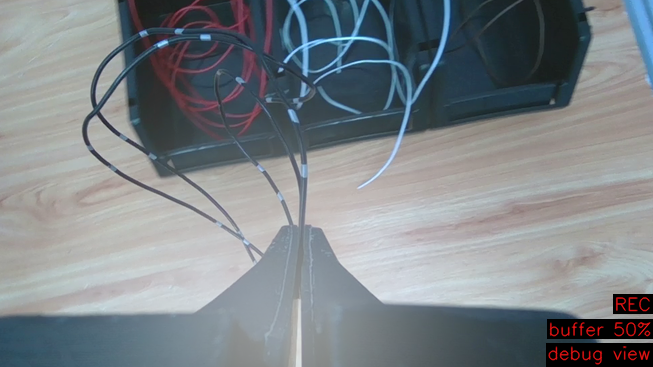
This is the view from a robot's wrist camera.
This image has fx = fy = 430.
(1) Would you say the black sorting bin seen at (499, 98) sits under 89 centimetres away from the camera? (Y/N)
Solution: Y.
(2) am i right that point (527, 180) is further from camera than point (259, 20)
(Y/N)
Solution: Y.
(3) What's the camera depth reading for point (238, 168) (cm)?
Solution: About 40.9 centimetres.
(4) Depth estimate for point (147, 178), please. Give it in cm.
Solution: About 40.9 centimetres.
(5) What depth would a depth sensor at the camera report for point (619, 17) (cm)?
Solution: About 42.2 centimetres.
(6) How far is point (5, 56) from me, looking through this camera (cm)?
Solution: About 42.6 centimetres.
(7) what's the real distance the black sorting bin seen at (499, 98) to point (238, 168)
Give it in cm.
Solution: About 23.9 centimetres.
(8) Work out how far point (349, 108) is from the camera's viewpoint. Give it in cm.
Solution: About 41.0 centimetres.
